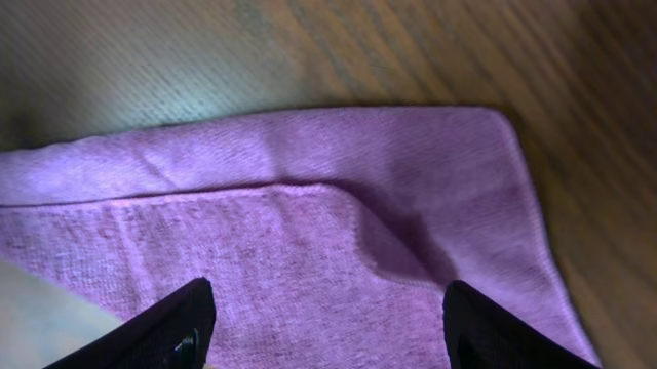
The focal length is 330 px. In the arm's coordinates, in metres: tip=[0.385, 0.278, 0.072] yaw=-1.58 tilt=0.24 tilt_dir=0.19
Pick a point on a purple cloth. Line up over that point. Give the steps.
Purple cloth: pixel (332, 208)
Where the gripper would land: (333, 224)
Offset right in the image ≈ 0.000 m
Offset up in the image ≈ 0.009 m
Image right, in the arm's axes = (cos(yaw), sin(yaw)) = (cos(-1.58), sin(-1.58)) = (-0.009, -1.000)
Image up, in the arm's axes = (-sin(yaw), cos(yaw)) = (1.000, -0.009)
Move = offset right × image right + offset up × image up = 0.000 × (-0.009, -1.000) + 0.009 × (1.000, -0.009) = (0.009, 0.000) m
Goal = tip + move = (0.385, 0.278) + (0.009, 0.000) = (0.394, 0.278) m
Length of the move = √(0.009² + 0.000²) = 0.009 m
Lined up before the move (within 0.02 m)? 0.009 < 0.02, so yes
